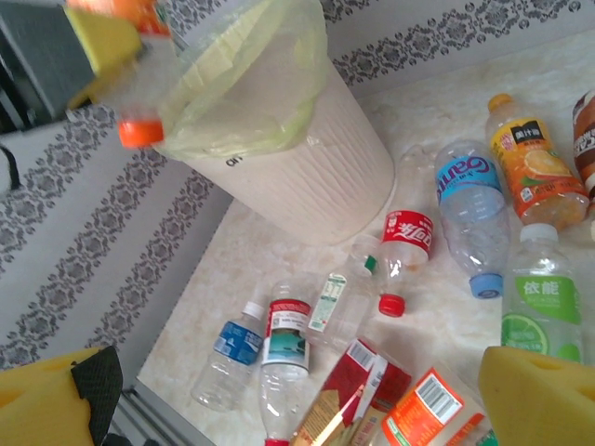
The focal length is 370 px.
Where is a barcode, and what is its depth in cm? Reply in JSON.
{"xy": [441, 403], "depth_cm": 31.5}
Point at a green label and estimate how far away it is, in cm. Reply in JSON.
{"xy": [550, 295], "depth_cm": 31.0}
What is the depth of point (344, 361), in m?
0.393
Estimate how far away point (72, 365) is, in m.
0.079
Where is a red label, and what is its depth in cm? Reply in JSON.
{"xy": [410, 227], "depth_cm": 44.5}
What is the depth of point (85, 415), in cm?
8.0
